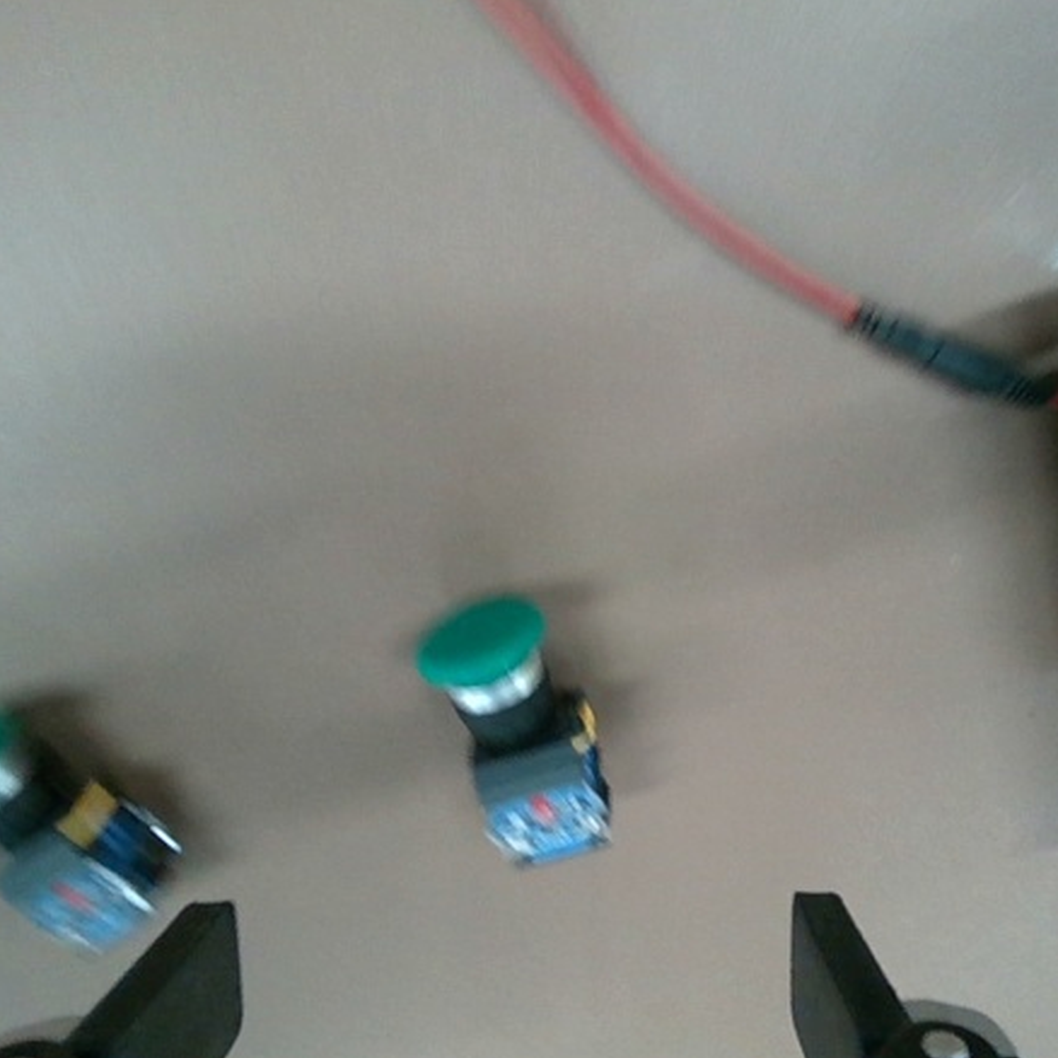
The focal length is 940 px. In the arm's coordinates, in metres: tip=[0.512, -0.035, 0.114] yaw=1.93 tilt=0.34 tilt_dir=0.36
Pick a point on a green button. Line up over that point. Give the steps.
Green button: pixel (484, 638)
Where the gripper would land: (541, 624)
Gap right in the image ≈ -0.015 m
Gap up in the image ≈ -0.004 m
Image right, in the arm's axes = (cos(yaw), sin(yaw)) = (cos(1.93), sin(1.93)) = (-0.352, 0.936)
Image up, in the arm's axes = (-sin(yaw), cos(yaw)) = (-0.936, -0.352)
Move = gap right × image right + gap up × image up = -0.015 × (-0.352, 0.936) + (-0.004) × (-0.936, -0.352) = (0.009, -0.013) m
New position = tip + move = (0.512, -0.035) + (0.009, -0.013) = (0.521, -0.048) m
Distance to move = √(0.009² + (-0.013)²) = 0.016 m
Lined up already (within 0.02 m)? 0.016 < 0.02, so yes
